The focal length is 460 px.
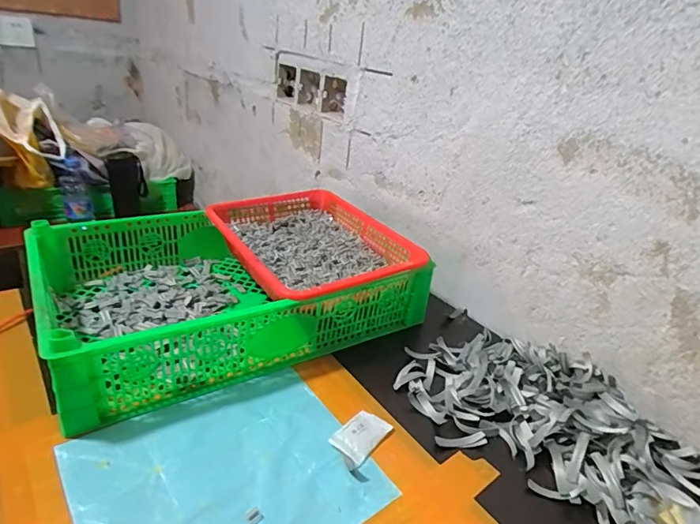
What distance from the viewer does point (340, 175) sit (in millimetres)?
920

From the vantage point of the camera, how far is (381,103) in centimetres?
78.3

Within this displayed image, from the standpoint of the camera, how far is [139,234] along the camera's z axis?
0.655m

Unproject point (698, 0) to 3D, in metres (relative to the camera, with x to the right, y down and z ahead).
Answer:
(0.331, -0.249, 0.434)

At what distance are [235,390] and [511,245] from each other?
414 millimetres

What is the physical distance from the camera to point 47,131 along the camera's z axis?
49.73 inches

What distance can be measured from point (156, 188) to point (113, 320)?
98.8cm

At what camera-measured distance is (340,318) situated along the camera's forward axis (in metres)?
0.590

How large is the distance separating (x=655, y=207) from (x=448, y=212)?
289mm

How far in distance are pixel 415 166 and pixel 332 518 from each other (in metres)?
0.537

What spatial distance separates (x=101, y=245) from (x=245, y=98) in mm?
664

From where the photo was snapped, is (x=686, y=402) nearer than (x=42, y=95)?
Yes

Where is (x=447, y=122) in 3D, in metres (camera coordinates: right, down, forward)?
(0.147, -0.211, 0.689)

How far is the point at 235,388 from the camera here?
0.518m

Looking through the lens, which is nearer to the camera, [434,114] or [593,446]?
[593,446]

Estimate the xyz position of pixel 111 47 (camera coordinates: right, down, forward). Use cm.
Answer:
(-85.1, -76.4, 162.5)

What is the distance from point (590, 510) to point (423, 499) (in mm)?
163

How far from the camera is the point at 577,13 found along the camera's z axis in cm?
51.5

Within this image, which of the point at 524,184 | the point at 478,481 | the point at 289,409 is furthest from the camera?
the point at 524,184

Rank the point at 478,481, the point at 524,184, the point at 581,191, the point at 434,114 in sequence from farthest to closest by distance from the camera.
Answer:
the point at 434,114, the point at 524,184, the point at 581,191, the point at 478,481

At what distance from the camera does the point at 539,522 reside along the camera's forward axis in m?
0.429

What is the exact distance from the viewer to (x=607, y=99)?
1.665 ft

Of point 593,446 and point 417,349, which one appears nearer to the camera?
point 593,446
